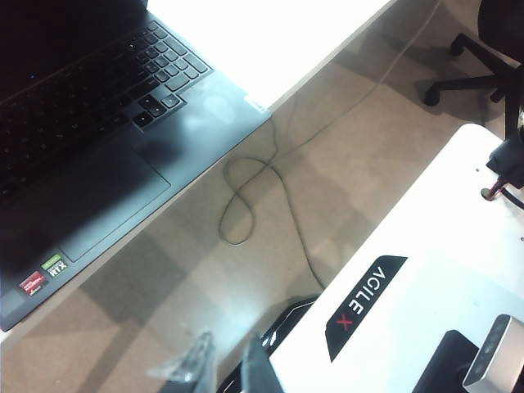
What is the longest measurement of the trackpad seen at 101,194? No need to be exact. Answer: 12 cm.
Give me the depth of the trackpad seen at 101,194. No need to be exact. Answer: 38 cm.
